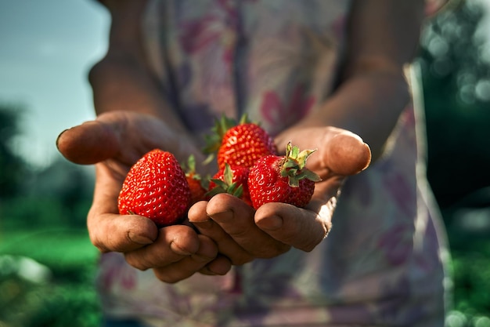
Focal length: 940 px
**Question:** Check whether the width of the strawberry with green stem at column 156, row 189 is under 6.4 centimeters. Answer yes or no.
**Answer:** yes

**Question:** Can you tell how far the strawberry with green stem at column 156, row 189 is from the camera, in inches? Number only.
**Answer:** 21.0

